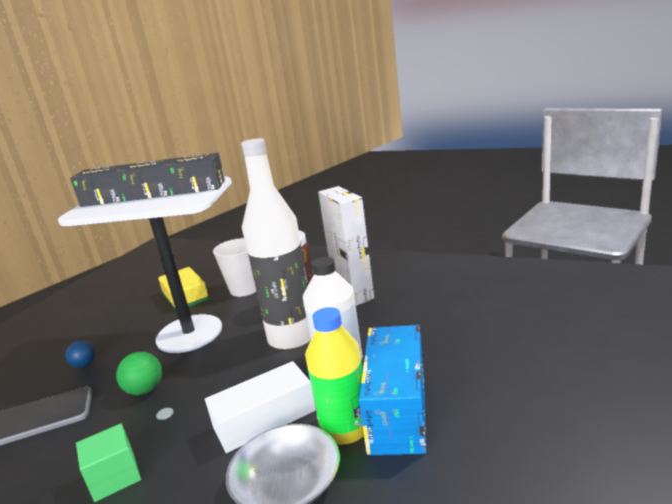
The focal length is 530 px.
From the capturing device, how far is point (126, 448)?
573 mm

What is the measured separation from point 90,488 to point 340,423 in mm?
267

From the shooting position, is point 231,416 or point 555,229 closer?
point 231,416

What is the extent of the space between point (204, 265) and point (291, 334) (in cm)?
41.1

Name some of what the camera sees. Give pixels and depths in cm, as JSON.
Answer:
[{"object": "box", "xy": [393, 392], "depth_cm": 54.5}, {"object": "block", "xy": [107, 462], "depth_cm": 56.7}, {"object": "bowl", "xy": [283, 466], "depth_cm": 57.3}, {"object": "bottle", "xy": [274, 254], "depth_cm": 72.7}]

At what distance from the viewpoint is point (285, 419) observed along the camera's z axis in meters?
0.63

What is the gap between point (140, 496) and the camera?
57.1 centimetres

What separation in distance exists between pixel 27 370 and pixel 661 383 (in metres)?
0.89

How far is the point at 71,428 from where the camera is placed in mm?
693

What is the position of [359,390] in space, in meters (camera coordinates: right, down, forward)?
(0.026, 0.152, 0.580)

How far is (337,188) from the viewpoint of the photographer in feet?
2.87

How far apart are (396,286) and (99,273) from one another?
656 millimetres

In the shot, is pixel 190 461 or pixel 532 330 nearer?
pixel 190 461

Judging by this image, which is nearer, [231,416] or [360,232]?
[231,416]

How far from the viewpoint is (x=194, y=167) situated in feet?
2.45

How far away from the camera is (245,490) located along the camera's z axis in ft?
1.78

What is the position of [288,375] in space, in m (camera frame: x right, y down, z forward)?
(-0.057, 0.151, 0.651)

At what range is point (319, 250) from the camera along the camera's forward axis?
1109 mm
